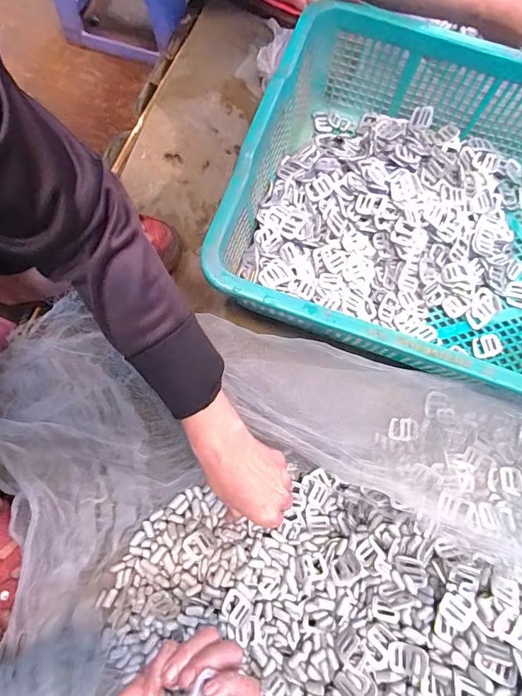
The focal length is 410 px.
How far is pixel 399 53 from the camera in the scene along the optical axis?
502 mm

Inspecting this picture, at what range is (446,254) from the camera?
1.707 feet

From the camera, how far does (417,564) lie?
0.381m

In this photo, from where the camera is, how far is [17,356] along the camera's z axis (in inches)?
17.07

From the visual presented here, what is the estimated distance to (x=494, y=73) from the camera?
490mm

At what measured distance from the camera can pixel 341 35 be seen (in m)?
0.503

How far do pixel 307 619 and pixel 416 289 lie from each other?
39.1cm

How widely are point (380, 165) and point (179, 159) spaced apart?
0.267 meters

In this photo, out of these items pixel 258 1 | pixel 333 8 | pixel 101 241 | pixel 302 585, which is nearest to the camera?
pixel 101 241

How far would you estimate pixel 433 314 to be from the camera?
20.34 inches

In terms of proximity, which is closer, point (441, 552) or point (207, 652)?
point (207, 652)

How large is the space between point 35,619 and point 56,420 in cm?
18.6

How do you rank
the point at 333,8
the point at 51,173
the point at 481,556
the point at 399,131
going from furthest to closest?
1. the point at 399,131
2. the point at 333,8
3. the point at 481,556
4. the point at 51,173

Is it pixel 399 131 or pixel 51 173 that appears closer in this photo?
pixel 51 173

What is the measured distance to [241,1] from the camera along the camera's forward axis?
63.9cm

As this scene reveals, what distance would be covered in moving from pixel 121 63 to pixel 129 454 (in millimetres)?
758

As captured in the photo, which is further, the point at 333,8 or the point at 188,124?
the point at 188,124

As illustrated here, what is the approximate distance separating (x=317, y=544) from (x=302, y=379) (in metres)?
0.188

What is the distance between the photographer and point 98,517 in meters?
0.402

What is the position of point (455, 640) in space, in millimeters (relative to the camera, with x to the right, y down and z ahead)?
(170, 256, 351)

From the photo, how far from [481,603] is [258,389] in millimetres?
271

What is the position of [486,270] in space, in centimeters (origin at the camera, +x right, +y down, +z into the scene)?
(28.4, -9.6, 52.2)

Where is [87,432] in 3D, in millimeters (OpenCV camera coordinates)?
(-187, 92, 434)
